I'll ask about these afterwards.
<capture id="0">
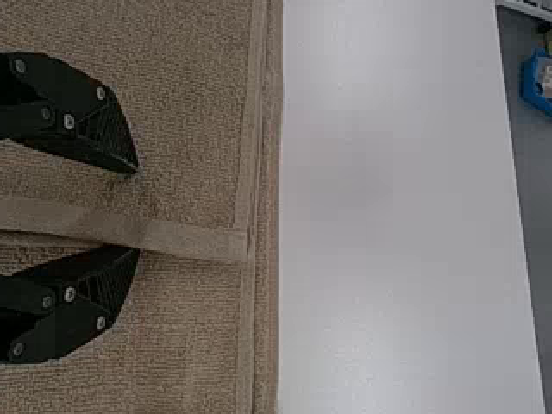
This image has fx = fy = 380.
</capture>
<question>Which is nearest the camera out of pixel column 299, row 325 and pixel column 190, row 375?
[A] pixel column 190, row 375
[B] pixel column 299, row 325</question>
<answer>A</answer>
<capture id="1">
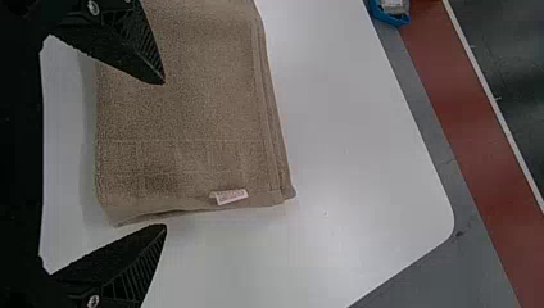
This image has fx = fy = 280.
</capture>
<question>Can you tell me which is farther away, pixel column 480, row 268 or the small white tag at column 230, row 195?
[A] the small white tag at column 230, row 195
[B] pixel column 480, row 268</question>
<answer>B</answer>
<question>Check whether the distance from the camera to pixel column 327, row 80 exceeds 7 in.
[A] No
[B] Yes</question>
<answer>B</answer>
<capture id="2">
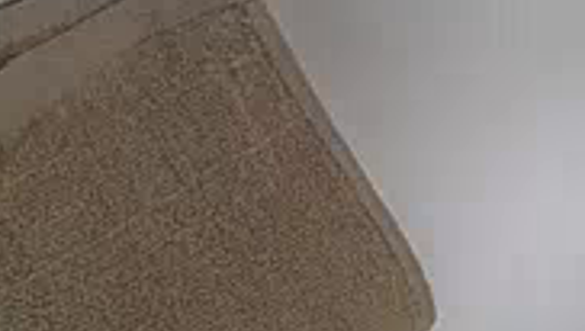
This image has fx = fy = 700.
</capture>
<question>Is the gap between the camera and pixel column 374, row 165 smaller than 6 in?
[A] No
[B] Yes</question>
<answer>A</answer>
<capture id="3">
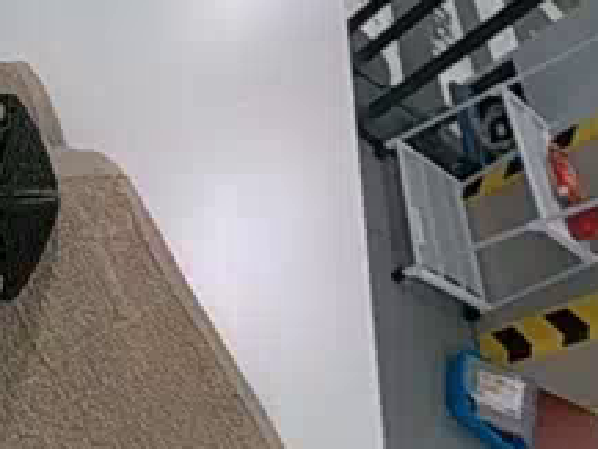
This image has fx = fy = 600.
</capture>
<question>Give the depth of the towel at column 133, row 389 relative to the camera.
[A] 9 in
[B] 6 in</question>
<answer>A</answer>
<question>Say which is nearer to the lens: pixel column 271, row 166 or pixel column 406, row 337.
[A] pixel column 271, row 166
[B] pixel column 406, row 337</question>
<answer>A</answer>
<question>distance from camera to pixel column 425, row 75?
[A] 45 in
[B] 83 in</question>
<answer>B</answer>
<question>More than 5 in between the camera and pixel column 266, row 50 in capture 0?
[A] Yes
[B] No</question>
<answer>A</answer>
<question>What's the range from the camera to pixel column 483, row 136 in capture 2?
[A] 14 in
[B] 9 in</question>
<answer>A</answer>
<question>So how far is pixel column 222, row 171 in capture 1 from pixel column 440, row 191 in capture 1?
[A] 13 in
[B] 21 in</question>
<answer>A</answer>
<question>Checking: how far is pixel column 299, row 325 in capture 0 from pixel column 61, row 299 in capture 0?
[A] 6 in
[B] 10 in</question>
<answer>A</answer>
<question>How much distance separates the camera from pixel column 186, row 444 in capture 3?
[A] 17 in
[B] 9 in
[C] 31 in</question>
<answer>B</answer>
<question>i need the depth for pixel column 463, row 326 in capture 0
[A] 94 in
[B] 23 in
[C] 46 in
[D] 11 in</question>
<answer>D</answer>
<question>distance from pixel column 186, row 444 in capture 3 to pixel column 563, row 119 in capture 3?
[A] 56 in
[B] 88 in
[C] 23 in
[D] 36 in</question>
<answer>B</answer>
